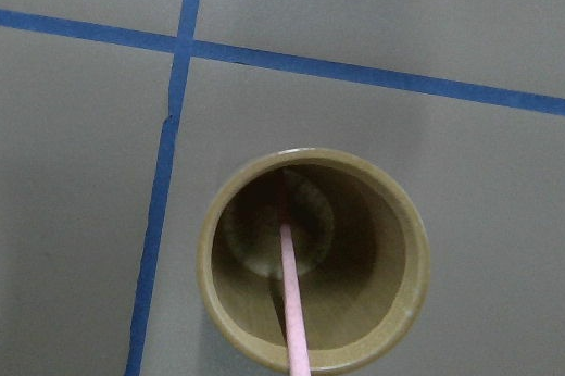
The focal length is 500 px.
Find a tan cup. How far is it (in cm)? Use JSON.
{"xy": [353, 301], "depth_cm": 22.0}
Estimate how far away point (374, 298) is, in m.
0.203
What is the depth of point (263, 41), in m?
0.303
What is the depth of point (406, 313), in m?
0.178
